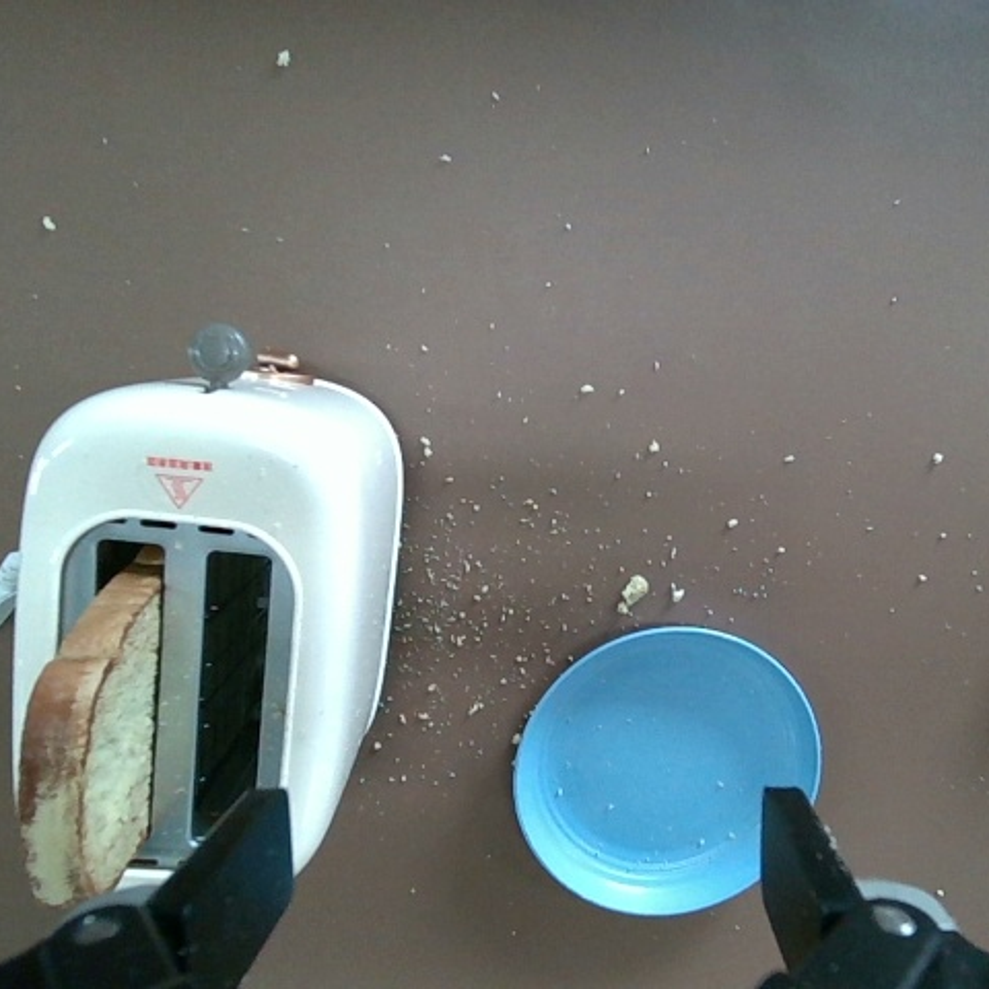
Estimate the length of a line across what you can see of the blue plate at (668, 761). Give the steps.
Physical span ≈ 19.6 cm
Opposite edges: (576, 892), (751, 645)
Span in pixels = √((751 - 576)² + (892 - 645)²) = 303 px
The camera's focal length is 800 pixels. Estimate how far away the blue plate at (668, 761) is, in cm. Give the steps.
Distance from the camera = focal length × physical span / span in pixels = 800 × 19.6 / 303 = 51.7 cm
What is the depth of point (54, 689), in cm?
25.4
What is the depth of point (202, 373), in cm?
31.8
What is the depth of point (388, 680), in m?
0.497
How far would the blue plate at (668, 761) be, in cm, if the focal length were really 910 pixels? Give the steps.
Distance from the camera = focal length × physical span / span in pixels = 910 × 19.6 / 303 = 58.9 cm
